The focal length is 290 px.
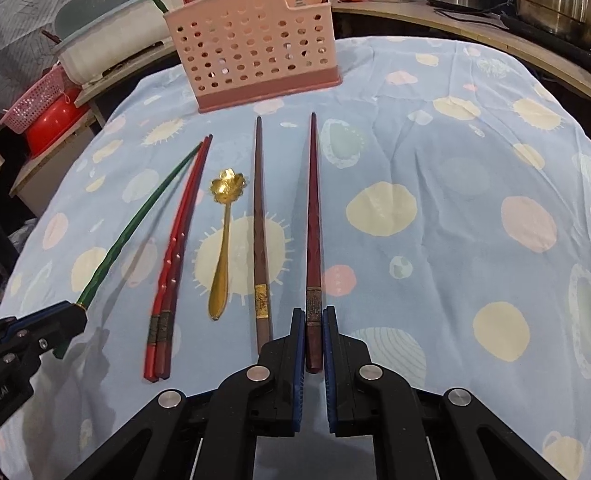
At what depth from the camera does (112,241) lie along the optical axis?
21.3 centimetres

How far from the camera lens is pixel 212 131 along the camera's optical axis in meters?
0.286

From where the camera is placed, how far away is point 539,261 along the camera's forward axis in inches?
5.01

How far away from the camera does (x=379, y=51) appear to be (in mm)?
341

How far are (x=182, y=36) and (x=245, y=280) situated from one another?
0.944 ft

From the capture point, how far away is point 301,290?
154mm

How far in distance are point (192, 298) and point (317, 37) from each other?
290 mm

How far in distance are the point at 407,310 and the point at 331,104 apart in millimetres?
224

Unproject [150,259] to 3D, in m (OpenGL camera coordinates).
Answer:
(-0.107, -0.013, -0.191)

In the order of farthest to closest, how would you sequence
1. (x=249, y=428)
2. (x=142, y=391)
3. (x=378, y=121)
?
(x=378, y=121) > (x=142, y=391) > (x=249, y=428)

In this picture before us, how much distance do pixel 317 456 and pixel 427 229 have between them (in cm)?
13.8

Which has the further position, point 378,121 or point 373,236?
point 378,121

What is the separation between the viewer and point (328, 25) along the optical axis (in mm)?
249

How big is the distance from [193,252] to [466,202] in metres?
0.186

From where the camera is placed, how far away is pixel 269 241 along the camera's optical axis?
0.586ft

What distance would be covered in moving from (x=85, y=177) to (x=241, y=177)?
0.261 metres

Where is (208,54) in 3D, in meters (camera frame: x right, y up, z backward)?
(-0.103, 0.212, -0.269)

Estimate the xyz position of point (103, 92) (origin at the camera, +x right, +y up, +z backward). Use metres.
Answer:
(-0.506, 0.383, -0.550)

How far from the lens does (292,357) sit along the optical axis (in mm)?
82

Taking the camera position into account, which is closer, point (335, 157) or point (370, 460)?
point (370, 460)

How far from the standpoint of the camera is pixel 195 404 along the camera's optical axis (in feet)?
0.213

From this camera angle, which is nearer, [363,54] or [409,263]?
[409,263]

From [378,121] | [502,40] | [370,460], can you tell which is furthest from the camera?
[502,40]
